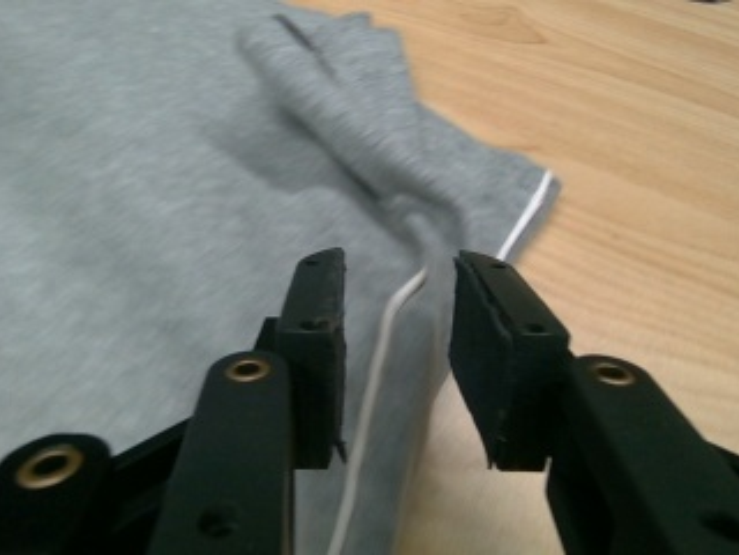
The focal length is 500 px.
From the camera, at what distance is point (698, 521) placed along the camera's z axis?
0.156 feet

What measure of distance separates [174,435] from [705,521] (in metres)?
0.06

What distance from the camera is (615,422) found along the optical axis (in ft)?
0.20

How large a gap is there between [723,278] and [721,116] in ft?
0.25

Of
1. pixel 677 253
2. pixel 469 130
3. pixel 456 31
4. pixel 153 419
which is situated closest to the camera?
pixel 153 419

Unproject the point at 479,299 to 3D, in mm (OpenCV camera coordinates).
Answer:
(19, 4, 87)

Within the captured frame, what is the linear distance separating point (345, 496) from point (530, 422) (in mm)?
43

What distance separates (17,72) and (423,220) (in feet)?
0.54

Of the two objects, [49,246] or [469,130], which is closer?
[49,246]

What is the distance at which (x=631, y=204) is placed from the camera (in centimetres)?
17.4

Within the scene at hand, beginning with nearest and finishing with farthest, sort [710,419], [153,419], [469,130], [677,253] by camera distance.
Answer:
[153,419] → [710,419] → [677,253] → [469,130]

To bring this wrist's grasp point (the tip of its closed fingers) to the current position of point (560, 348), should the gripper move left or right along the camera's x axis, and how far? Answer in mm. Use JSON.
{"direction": "right", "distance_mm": 21}

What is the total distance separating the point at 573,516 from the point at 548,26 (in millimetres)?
217

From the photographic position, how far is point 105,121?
0.18m

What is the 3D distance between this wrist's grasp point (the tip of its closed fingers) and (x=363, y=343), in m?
0.02

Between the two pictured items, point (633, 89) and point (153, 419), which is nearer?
point (153, 419)

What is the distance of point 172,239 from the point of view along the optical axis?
0.503ft

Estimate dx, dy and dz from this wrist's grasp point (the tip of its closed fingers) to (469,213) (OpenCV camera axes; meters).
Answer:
(0.024, -0.026, 0.042)

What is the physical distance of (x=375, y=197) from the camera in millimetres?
165

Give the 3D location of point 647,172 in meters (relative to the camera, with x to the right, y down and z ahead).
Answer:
(0.100, -0.038, 0.181)

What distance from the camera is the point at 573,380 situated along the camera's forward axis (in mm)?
70

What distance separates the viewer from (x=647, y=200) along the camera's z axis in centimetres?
17.5

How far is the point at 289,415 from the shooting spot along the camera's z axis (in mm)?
63

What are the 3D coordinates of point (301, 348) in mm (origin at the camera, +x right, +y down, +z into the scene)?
(-10, 10, 75)

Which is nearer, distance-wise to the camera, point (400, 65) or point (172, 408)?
point (172, 408)

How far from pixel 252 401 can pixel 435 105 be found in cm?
16.0

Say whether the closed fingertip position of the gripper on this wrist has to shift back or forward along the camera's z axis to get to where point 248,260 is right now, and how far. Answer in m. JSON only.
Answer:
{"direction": "forward", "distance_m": 0.033}
